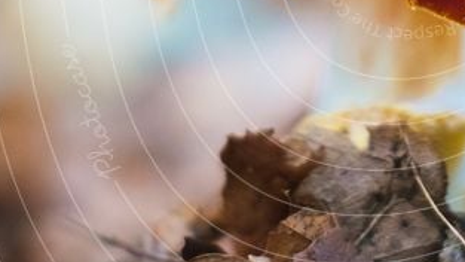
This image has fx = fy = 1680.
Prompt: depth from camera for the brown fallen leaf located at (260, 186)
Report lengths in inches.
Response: 9.6

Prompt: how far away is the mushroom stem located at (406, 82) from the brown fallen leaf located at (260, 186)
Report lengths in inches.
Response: 1.0

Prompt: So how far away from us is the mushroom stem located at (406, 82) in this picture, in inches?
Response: 9.5

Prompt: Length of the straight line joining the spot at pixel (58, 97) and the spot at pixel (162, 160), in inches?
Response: 0.7

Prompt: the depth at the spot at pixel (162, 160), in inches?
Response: 9.6

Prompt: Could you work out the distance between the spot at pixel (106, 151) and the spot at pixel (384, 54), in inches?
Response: 1.7

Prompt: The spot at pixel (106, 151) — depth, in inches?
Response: 9.5

